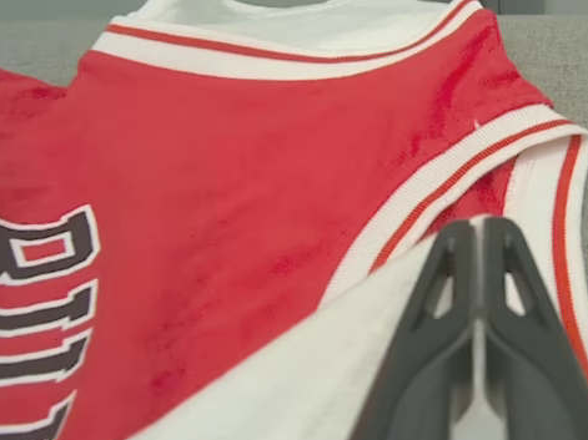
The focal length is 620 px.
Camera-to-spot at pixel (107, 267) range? 0.18 meters
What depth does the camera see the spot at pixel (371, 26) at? 0.22 meters
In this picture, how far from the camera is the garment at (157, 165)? 0.20 meters
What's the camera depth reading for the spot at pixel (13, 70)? 0.28 meters
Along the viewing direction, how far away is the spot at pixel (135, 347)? 0.16 meters
